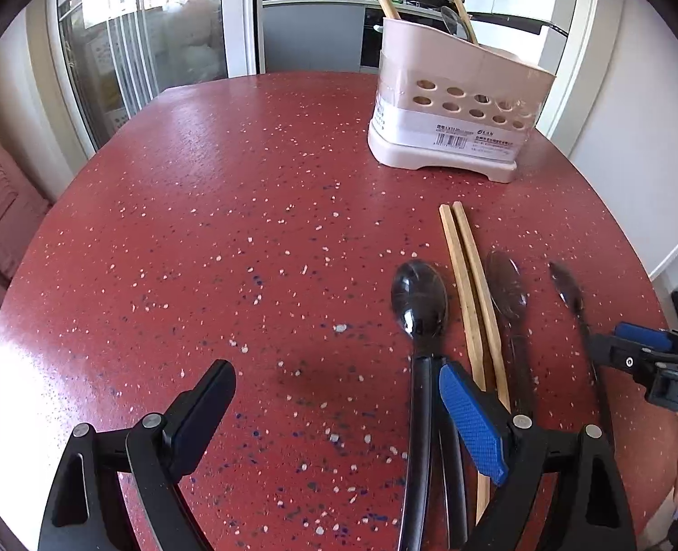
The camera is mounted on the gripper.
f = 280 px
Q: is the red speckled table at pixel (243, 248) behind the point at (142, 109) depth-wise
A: No
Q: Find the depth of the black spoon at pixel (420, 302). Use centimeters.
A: The camera is 14.6 cm from the black spoon at pixel (420, 302).
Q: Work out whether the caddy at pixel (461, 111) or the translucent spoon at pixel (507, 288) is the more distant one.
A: The caddy sits farther back.
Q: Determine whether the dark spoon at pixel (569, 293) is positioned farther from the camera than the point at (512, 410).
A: Yes
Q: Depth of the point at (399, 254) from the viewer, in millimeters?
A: Around 174 mm.
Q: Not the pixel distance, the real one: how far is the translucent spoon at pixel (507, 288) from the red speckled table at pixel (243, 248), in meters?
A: Somewhere around 0.169 m.
